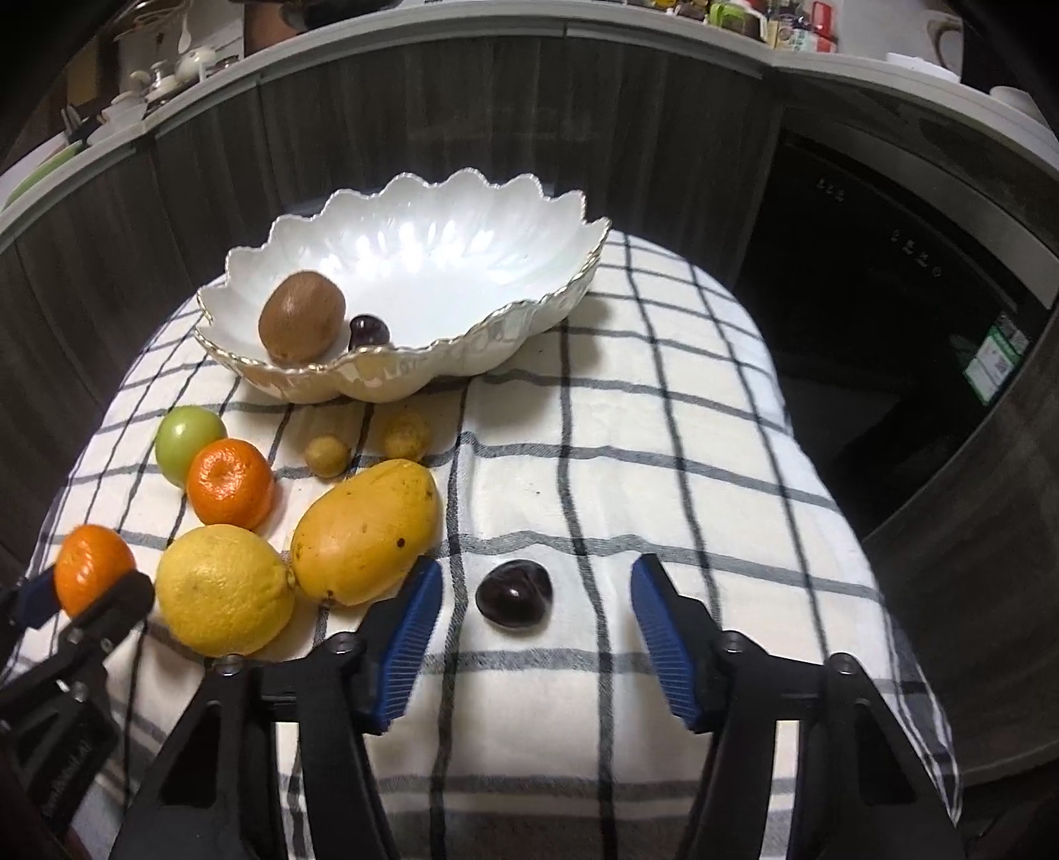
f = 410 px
### If the image were displayed upside down on a monitor, which of the brown kiwi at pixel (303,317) or the dark cherry-like fruit at pixel (513,595) would a viewer see further up the screen?
The dark cherry-like fruit.

### In the camera image, which way should you not move to go from the dark cherry-like fruit at pixel (513,595) toward the brown kiwi, left or right?
Right.

### Making a two-panel strip of the brown kiwi and the dark cherry-like fruit at pixel (513,595) arranged as they are in the photo, which panel goes on the right, the brown kiwi or the dark cherry-like fruit at pixel (513,595)?
The dark cherry-like fruit.

### If depth is the z coordinate along the optical axis, pointing away from the lens, is the depth of the dark cherry-like fruit at pixel (513,595) lower than that of the brown kiwi?
Yes.

### Scanning upward from the bottom edge of the image, which of the brown kiwi or the dark cherry-like fruit at pixel (513,595) do you hit last?
The brown kiwi.

